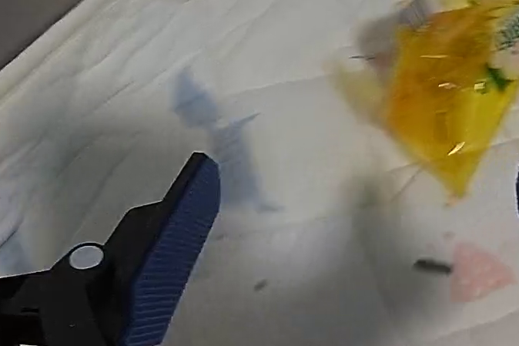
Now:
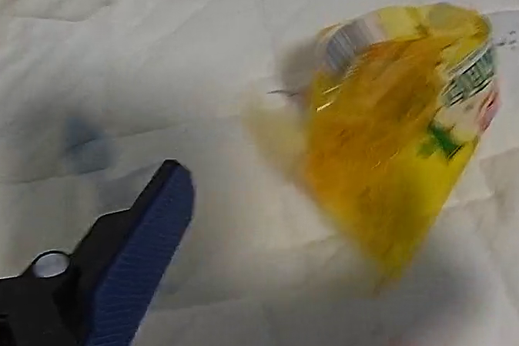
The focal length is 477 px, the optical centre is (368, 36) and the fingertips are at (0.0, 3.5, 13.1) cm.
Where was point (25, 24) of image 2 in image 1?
[143, 2]
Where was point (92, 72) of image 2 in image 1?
[198, 42]
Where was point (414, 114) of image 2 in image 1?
[474, 56]
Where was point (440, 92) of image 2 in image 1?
[493, 39]
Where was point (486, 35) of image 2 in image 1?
out of view
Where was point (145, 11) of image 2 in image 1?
out of view
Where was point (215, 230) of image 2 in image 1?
[311, 164]
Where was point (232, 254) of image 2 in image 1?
[324, 184]
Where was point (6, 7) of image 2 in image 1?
out of view
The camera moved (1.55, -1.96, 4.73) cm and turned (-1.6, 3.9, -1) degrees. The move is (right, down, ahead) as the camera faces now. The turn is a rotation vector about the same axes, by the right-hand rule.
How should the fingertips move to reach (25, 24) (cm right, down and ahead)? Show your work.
Same point in image 1: (143, 2)
Lens distortion: too large to triangulate
Estimated depth ≈ 15.3 cm
Right of the camera ≈ -13.6 cm
Down from the camera ≈ -0.5 cm
From the fingertips = (right, down, depth) − fingertips = (-13.6, -0.5, 15.3) − (0.0, 3.5, 13.1) = (-13.6, -4.0, 2.2) cm
Would the fingertips close on that exact spot? no
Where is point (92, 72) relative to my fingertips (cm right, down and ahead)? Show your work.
Same point in image 1: (198, 42)
Lens distortion: too large to triangulate
Estimated depth ≈ 18.3 cm
Right of the camera ≈ -12.1 cm
Down from the camera ≈ 1.6 cm
From the fingertips = (right, down, depth) − fingertips = (-12.1, 1.6, 18.3) − (0.0, 3.5, 13.1) = (-12.1, -1.9, 5.2) cm
Would the fingertips close on that exact spot? no
